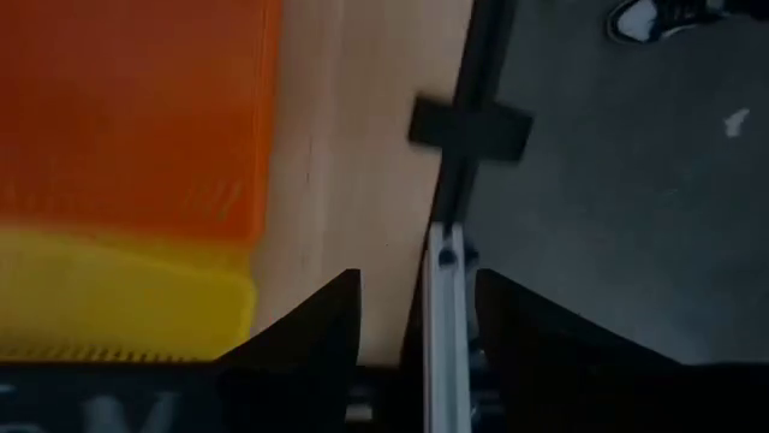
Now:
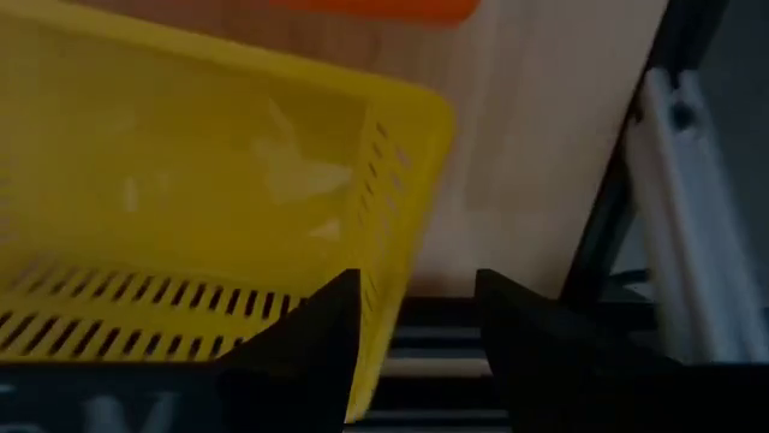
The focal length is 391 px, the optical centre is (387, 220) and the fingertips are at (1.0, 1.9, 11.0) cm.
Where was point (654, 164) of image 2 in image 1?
[428, 289]
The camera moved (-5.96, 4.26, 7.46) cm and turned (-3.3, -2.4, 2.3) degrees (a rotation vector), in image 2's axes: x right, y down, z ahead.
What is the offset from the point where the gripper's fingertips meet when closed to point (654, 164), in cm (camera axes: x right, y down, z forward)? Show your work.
In image 1: (428, 289)
Lens distortion: small
Without the rotation = (428, 289) rotated by (3.3, 2.4, -2.3) degrees = (447, 264)
Shift in x = 447 − 654 = -207 px
Pixels from centre = 447 − 387 = 60 px
Depth = (focal length × move right − pixels from centre × move ahead) ÷ shift = (391 × (-5.96) − 60 × 7.46) ÷ (-207) = (-2330.36 − 447.6) ÷ (-207) = -2777.96 ÷ (-207) = 13.4 cm
Right of the camera ≈ 9.3 cm
Down from the camera ≈ -2.0 cm
Offset = (right, down, depth) − fingertips = (9.3, -2.0, 13.4) − (1.0, 1.9, 11.0) = (8.3, -3.9, 2.4) cm
Between the fingers? no
